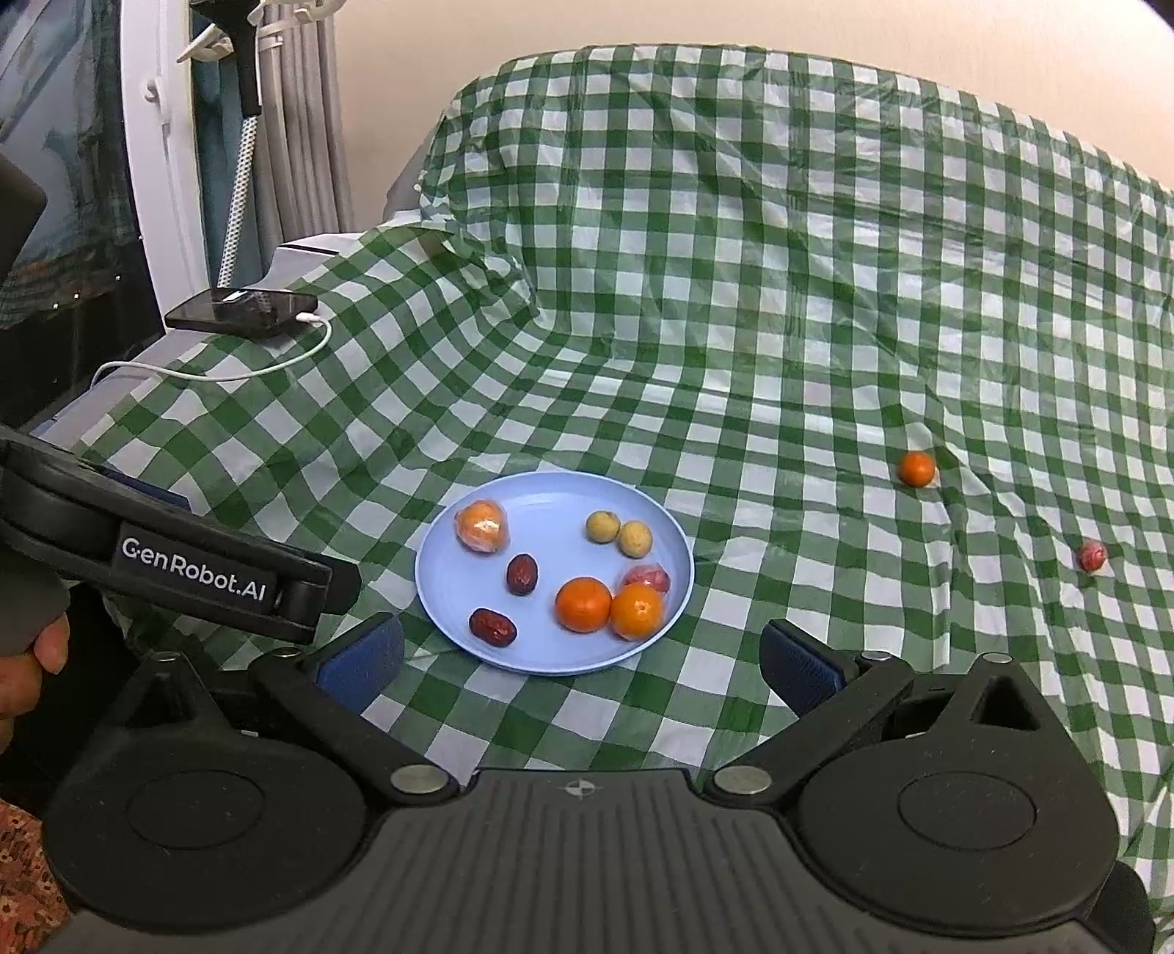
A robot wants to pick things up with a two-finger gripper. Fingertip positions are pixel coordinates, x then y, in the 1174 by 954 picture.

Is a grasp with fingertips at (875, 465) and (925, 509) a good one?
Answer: No

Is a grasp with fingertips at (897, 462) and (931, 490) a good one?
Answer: Yes

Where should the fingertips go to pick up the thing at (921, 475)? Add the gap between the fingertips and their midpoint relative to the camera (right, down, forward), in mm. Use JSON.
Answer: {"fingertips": [[891, 455], [939, 498]], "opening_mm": 74, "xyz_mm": [331, -15, 479]}

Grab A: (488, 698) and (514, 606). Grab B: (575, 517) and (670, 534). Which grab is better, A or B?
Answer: A

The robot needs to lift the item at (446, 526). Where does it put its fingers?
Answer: [[568, 660], [585, 572]]

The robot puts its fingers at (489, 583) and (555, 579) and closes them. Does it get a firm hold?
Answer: Yes

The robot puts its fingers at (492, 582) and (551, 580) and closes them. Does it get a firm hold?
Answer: Yes

